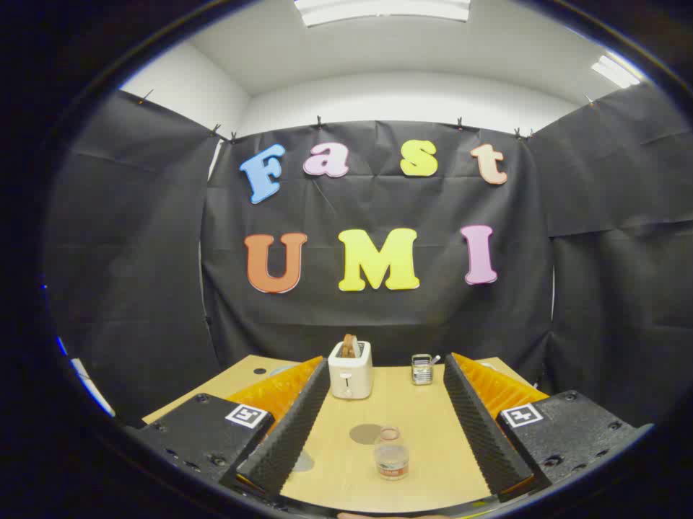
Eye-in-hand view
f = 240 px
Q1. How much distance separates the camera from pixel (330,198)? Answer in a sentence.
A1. Pixel (330,198) sits 1.09m from the camera.

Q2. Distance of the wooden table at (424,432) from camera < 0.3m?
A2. no

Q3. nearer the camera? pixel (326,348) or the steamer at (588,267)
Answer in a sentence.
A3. I can't find the steamer in this picture.

